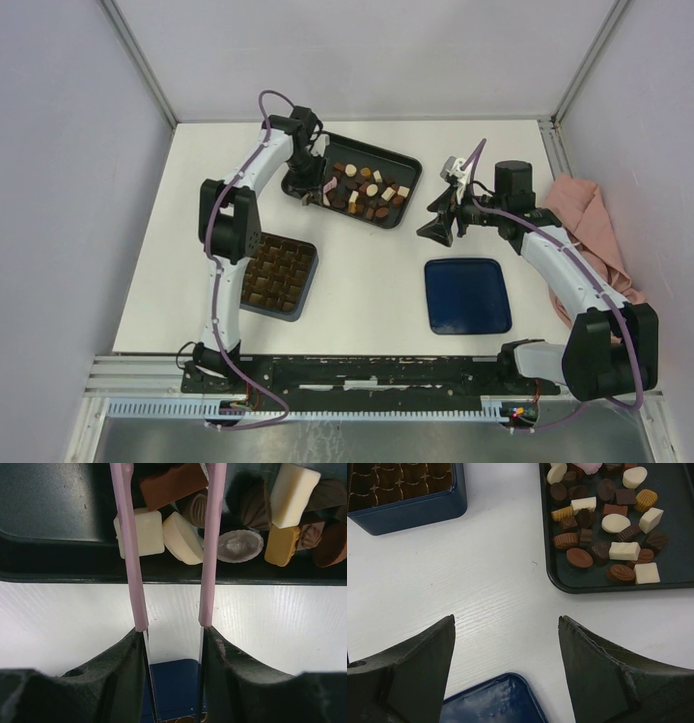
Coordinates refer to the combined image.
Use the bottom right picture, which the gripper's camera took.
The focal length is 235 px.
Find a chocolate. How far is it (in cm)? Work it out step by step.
Position in the image: (605, 523)
Edge pixels: (601, 523), (630, 523)
Apparent size = 630 - 601 = 29 px
Real size ≈ 3.9 cm
Distance from the camera = focal length × real size / apparent size = 235 × 3.9 / 29 = 31.6 cm
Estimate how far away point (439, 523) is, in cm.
39.2
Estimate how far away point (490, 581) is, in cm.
34.7
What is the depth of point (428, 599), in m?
0.35
